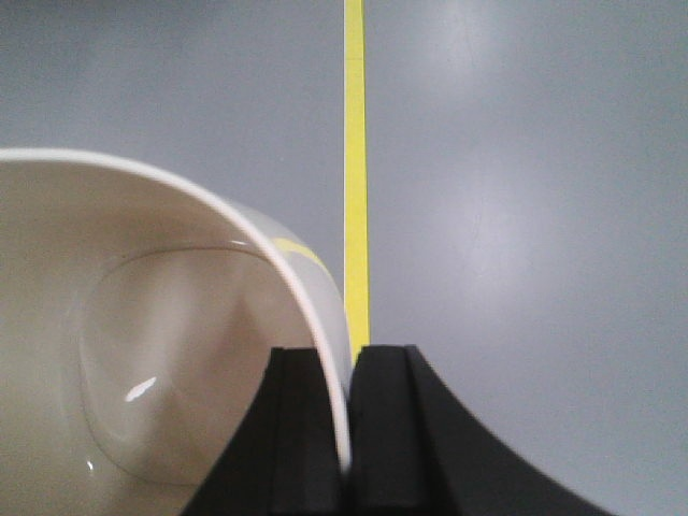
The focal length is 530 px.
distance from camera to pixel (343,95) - 58.6 inches
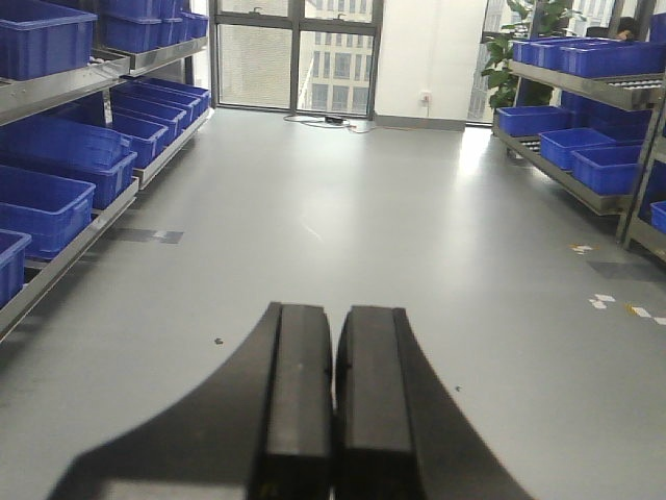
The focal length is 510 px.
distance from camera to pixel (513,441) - 51.0 inches
